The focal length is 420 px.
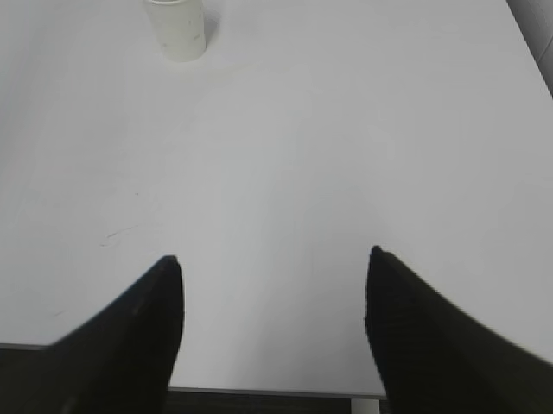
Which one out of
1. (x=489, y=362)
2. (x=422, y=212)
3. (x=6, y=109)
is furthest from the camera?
(x=6, y=109)

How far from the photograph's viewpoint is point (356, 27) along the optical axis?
1.800ft

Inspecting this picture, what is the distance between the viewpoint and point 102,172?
41.5 centimetres

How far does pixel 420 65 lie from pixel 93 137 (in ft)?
1.238

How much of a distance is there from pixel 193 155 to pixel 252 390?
226mm

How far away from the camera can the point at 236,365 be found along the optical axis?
0.315 meters

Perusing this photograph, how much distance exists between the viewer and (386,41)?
53.2 centimetres

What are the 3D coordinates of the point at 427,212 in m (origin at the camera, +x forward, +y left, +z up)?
(0.391, -0.137, -0.020)

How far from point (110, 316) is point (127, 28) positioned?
1.760 ft

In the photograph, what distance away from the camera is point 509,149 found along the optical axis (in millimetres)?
434

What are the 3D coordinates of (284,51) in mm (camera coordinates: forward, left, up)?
(521, -8, 172)

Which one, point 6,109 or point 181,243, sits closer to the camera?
point 181,243

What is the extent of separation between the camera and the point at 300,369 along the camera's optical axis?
12.37 inches

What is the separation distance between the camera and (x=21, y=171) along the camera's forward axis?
0.415 m

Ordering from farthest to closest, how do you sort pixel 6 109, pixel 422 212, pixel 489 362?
pixel 6 109 → pixel 422 212 → pixel 489 362

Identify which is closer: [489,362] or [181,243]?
[489,362]

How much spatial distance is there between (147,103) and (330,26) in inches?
10.03

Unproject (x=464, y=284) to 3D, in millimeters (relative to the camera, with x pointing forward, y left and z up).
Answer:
(352, -153, -77)

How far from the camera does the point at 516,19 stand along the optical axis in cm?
59.8

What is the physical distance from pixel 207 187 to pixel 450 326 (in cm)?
34.1

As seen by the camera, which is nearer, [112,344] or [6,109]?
[112,344]

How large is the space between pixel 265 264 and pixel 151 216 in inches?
4.52

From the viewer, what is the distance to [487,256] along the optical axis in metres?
0.366
